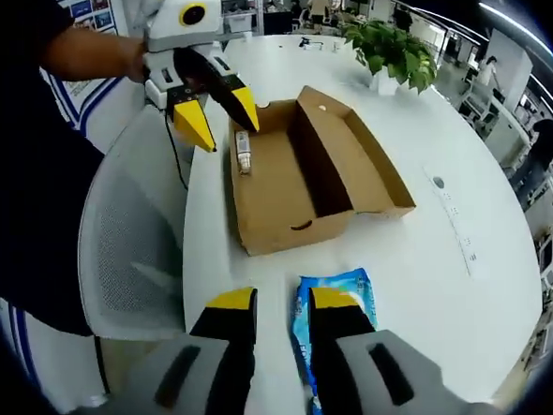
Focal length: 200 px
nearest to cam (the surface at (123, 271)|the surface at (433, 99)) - the surface at (123, 271)
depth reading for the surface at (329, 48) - 0.936 m
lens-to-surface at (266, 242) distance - 0.272 m
